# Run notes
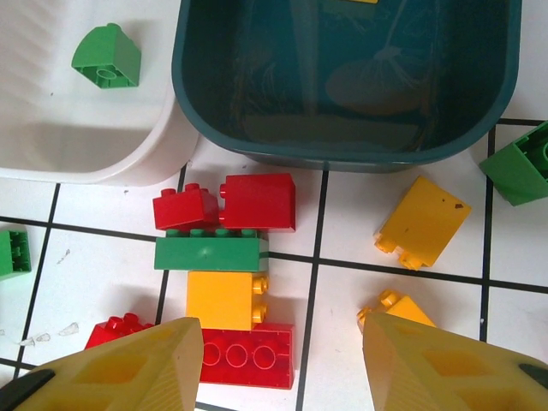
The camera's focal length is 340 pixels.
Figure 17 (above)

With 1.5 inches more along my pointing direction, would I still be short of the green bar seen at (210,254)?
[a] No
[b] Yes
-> b
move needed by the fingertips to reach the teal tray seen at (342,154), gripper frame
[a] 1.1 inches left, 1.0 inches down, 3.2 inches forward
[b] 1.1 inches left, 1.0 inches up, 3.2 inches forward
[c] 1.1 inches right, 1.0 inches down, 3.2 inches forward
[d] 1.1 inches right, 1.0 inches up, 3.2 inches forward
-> d
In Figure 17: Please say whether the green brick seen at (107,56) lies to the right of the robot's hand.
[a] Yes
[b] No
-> b
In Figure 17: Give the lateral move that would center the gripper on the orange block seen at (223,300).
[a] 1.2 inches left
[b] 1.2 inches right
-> a
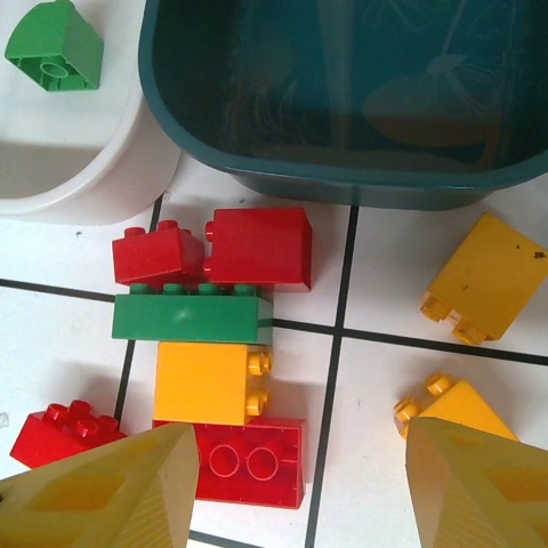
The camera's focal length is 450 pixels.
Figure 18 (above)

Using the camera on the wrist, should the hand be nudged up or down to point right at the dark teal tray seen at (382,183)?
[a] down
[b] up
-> b
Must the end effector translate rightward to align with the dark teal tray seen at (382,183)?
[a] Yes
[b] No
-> a
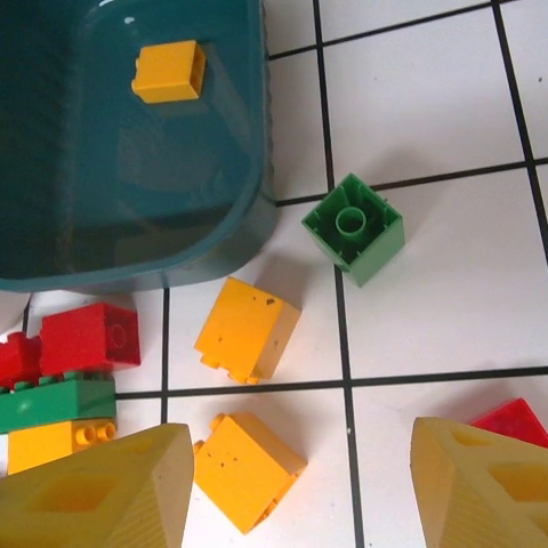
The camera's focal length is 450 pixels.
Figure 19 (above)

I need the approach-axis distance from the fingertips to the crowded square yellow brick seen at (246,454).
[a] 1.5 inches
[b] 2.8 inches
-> b
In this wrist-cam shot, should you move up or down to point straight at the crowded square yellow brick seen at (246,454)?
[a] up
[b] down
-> b
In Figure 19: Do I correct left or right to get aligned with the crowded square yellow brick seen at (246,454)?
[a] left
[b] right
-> a
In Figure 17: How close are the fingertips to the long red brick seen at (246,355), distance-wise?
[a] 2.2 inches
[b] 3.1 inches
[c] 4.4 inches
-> c
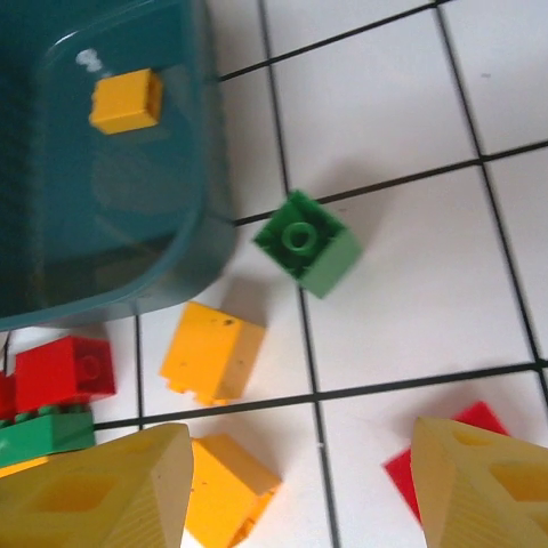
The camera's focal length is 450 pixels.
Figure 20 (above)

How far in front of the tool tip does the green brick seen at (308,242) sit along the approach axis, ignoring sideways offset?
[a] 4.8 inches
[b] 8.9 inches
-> a
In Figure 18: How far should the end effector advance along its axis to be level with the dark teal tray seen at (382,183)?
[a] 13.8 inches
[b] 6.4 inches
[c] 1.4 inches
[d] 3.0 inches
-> d
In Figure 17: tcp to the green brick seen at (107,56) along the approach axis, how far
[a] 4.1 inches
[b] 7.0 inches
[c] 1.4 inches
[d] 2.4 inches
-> b
